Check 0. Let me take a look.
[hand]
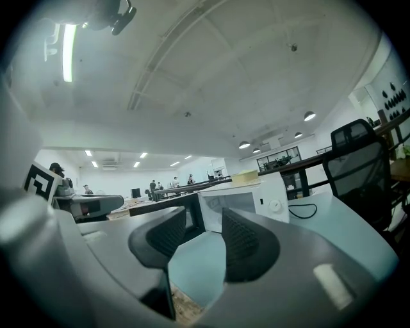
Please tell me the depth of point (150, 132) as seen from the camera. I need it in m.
From the lens, point (150, 132) is about 2.80 m away.
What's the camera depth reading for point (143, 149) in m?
The camera depth at point (143, 149) is 2.60 m.
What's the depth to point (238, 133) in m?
Point (238, 133) lies at roughly 4.83 m from the camera.
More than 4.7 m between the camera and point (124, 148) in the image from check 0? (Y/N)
N
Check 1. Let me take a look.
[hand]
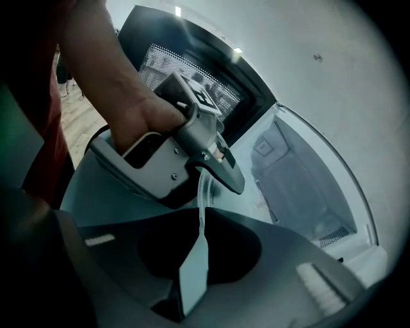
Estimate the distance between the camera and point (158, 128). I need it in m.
Along the camera's viewing axis, point (158, 128) is 0.09 m out.
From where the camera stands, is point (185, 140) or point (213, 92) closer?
Looking at point (185, 140) and point (213, 92), the camera sits closer to point (185, 140).
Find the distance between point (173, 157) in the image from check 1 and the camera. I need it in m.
The depth of point (173, 157) in the image from check 1 is 0.10 m.
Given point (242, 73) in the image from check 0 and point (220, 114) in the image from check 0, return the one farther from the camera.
Between point (242, 73) in the image from check 0 and point (220, 114) in the image from check 0, the one lying at greater depth is point (220, 114) in the image from check 0.
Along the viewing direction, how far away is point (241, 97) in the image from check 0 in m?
The estimated depth of point (241, 97) in the image from check 0 from the camera is 2.81 m.
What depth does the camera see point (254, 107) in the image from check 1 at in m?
Point (254, 107) in the image from check 1 sits 0.18 m from the camera.
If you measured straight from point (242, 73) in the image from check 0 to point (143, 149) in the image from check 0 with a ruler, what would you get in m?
Point (242, 73) in the image from check 0 and point (143, 149) in the image from check 0 sit about 3.57 m from each other.
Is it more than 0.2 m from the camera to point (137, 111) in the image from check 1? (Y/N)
N
